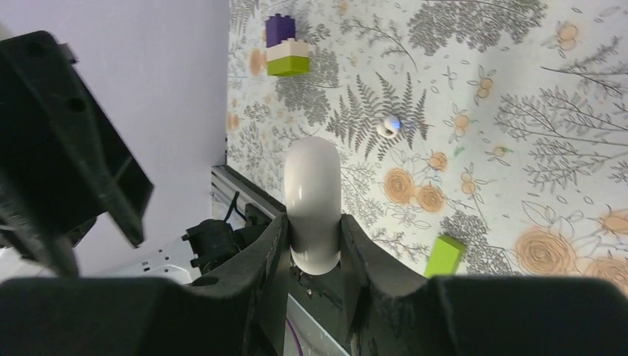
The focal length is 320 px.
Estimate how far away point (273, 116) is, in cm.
54.3
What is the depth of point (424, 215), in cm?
33.3
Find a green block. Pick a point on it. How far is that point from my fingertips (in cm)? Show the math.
Where the fingertips would meet: at (315, 221), depth ~ 14.9 cm
Green block: at (448, 251), depth ~ 30.3 cm
Ahead = object depth - fingertip depth = 30.3 - 14.9 = 15.4 cm
Right of the fingertips ~ 12.5 cm
Down from the fingertips ~ 4.8 cm
Total distance = sqrt(ahead**2 + right**2 + down**2) = sqrt(15.4**2 + 12.5**2 + 4.8**2) = 20.4 cm
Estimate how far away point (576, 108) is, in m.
0.223
